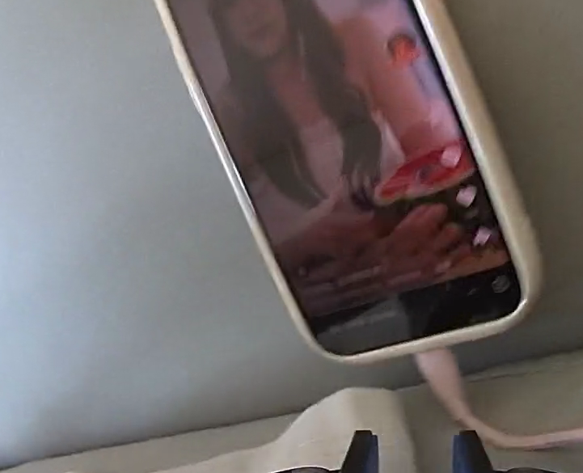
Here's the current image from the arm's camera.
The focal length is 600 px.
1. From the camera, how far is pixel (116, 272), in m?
0.249m.
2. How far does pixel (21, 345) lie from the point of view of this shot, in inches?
11.8in.
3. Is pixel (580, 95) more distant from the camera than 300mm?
No.
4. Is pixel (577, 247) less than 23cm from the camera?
Yes.
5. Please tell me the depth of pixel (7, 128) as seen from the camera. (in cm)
24.8cm.
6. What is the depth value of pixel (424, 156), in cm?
16.4cm.
